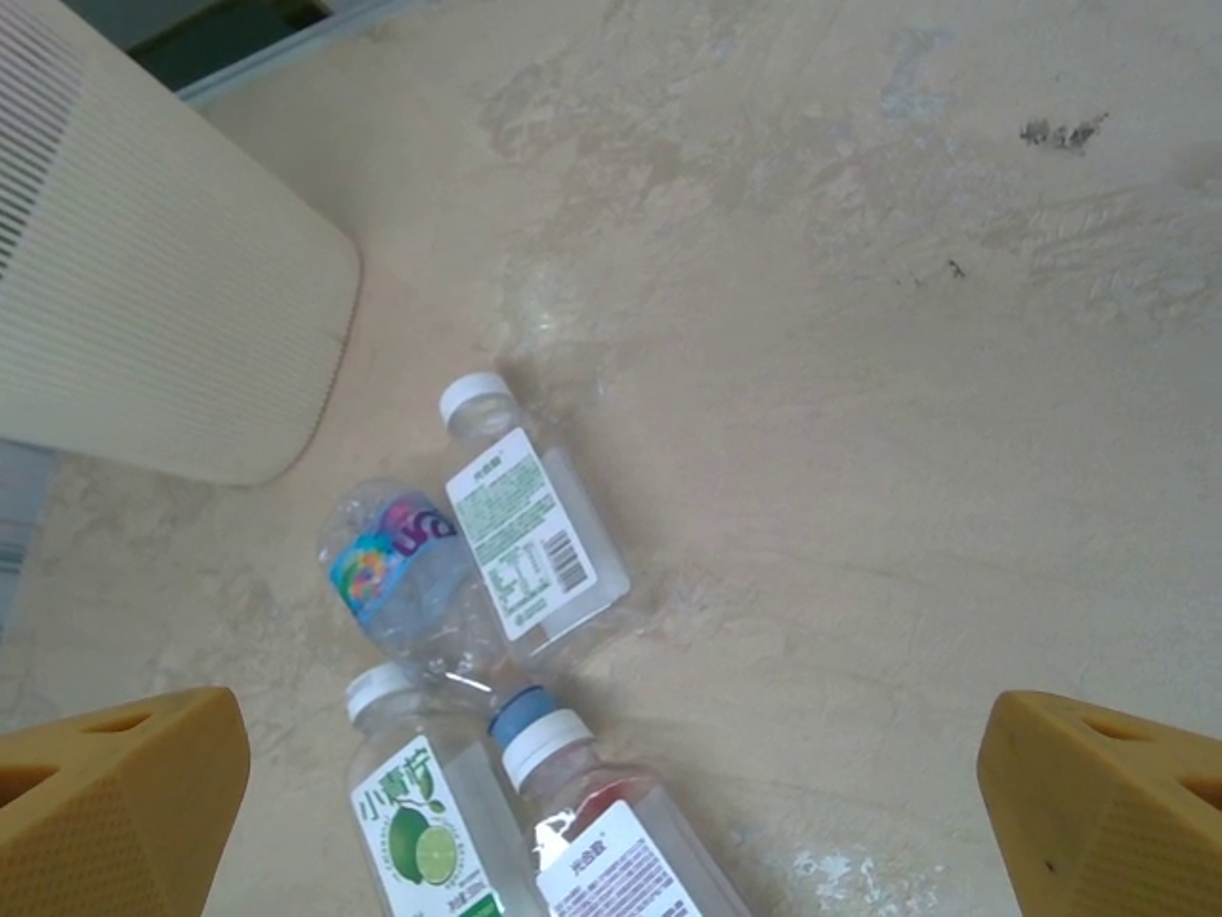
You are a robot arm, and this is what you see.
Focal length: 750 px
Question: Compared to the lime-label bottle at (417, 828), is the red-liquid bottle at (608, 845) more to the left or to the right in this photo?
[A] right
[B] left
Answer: [A]

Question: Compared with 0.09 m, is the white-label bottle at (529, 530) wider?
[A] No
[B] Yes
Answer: [A]

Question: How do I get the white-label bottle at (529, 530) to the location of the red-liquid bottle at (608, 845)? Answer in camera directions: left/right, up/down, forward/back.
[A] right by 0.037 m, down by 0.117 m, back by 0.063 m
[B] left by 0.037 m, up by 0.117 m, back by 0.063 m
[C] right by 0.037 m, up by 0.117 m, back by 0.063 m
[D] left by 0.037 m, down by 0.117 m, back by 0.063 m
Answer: [A]

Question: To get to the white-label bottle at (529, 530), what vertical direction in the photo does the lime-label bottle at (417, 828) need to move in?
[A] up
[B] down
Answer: [A]

